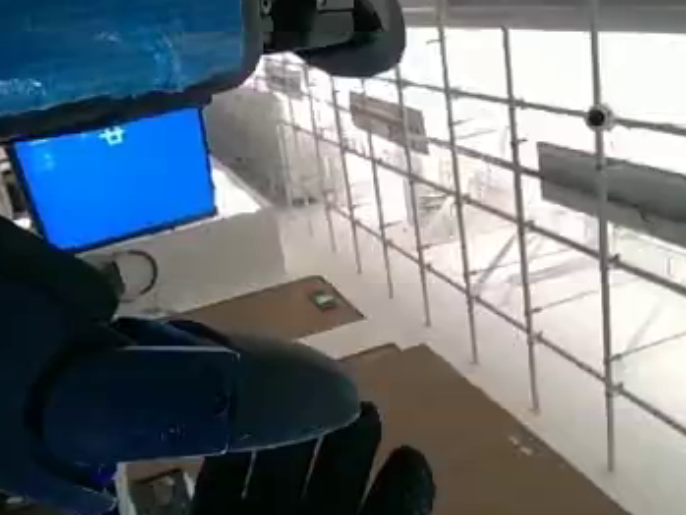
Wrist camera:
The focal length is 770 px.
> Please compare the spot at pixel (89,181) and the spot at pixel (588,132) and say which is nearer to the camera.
That's the spot at pixel (89,181).
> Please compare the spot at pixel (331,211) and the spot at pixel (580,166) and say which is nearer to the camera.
That's the spot at pixel (580,166).
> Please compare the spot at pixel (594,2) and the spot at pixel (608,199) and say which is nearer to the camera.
That's the spot at pixel (594,2).
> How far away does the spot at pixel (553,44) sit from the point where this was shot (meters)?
I'd say 3.18 m.
